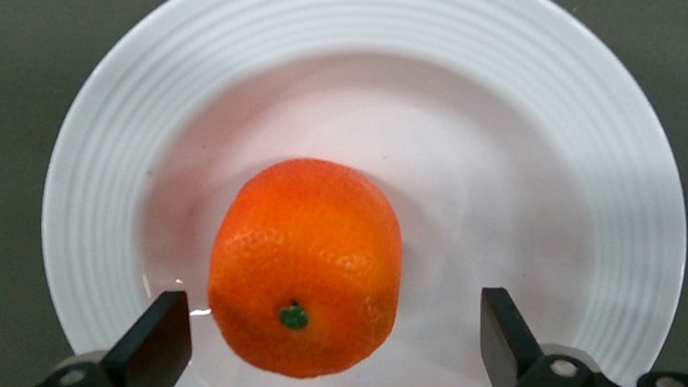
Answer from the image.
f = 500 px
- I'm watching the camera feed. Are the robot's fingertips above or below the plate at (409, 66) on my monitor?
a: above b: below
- b
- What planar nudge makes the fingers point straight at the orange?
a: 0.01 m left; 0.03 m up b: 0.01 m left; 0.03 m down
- a
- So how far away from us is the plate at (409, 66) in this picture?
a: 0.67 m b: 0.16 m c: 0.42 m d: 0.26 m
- b
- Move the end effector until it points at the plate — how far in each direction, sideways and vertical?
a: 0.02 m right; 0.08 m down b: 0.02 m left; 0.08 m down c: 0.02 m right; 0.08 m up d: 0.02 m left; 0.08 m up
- c
